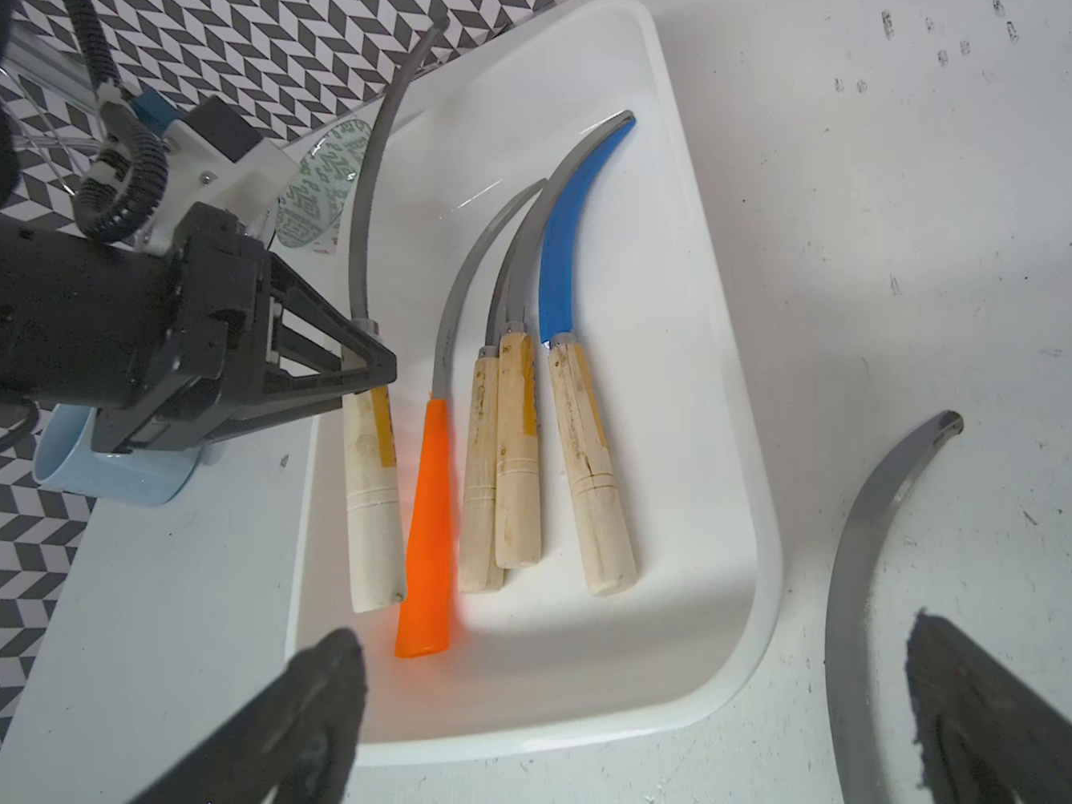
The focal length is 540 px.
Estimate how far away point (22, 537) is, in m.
0.547
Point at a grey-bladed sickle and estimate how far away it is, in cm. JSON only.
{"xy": [847, 672], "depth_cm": 20.4}
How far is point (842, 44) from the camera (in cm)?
31.3
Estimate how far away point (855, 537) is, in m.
0.219
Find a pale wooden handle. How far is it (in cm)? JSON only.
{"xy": [607, 555], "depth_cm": 25.1}
